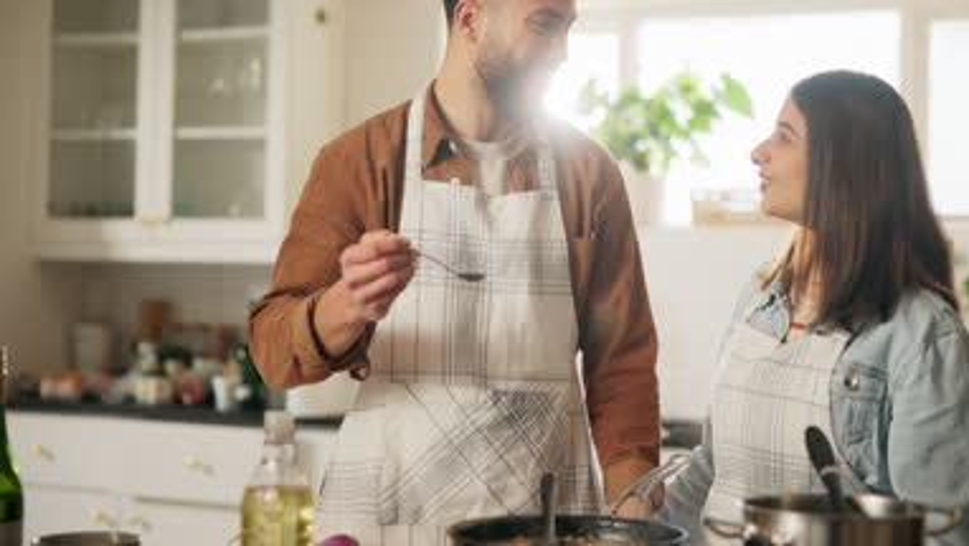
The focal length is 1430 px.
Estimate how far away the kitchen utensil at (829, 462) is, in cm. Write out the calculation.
Edges: (810, 425), (842, 510)
Actual span: about 9.1 cm
Apparent span = sqrt((842 - 810)^2 + (510 - 425)^2) = 91 px
Distance = focal length * actual span / apparent span = 1430 * 9.1 / 91 = 143.0 cm
